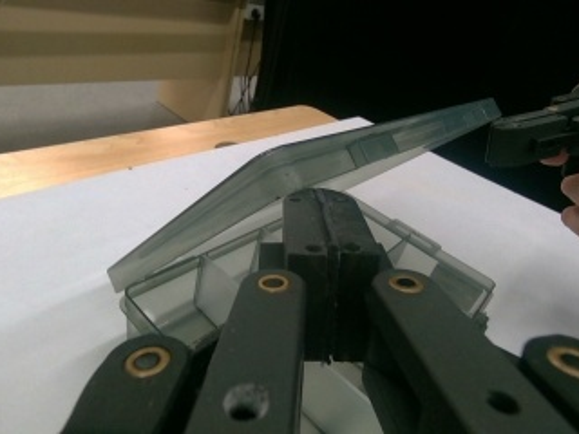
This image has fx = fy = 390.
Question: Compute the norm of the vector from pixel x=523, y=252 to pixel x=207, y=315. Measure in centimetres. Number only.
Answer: 32.6

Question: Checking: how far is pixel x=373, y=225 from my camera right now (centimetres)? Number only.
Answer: 30.4

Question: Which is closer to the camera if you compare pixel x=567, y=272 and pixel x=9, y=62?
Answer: pixel x=567, y=272

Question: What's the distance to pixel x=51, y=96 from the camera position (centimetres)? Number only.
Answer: 195.8

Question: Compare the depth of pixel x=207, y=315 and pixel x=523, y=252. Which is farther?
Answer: pixel x=523, y=252

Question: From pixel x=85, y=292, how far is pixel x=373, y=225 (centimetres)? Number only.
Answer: 20.4

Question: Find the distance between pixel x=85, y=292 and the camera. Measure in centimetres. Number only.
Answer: 22.9

